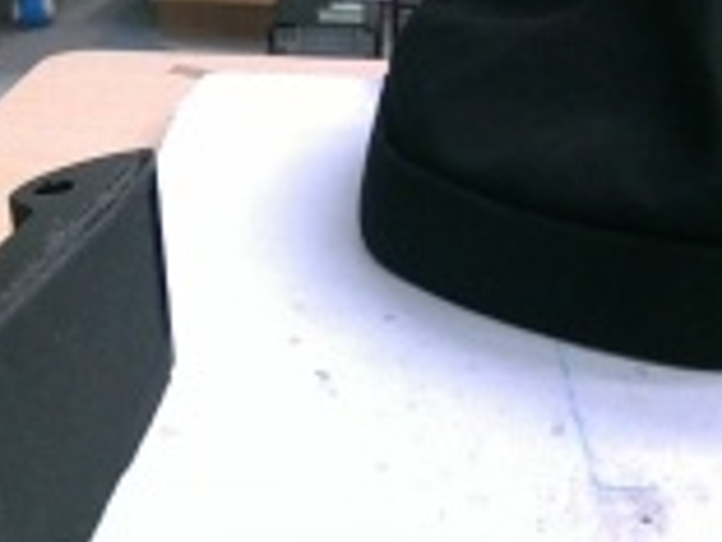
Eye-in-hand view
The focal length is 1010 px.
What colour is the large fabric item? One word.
Black
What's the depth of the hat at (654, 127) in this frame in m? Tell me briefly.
The hat at (654, 127) is at a depth of 0.26 m.
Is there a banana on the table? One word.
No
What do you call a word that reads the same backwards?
A palindrome
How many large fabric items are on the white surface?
Just one
